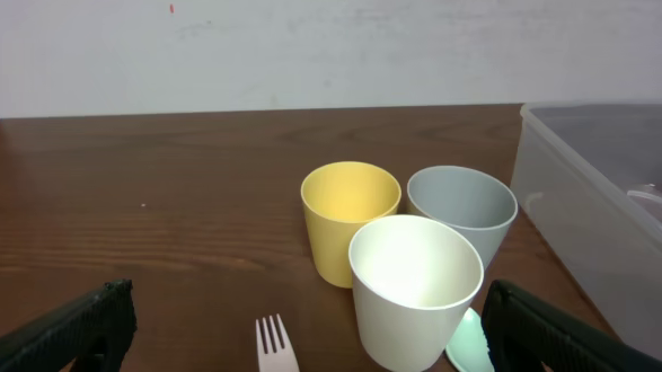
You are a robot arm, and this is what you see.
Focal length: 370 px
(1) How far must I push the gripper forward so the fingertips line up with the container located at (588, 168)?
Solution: 16.3 cm
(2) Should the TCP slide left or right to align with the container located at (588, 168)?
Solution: right
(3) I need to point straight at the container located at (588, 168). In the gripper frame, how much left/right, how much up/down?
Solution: right 20.5 cm; down 4.1 cm
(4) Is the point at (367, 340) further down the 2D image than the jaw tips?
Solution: yes
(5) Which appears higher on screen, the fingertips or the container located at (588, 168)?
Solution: the container located at (588, 168)
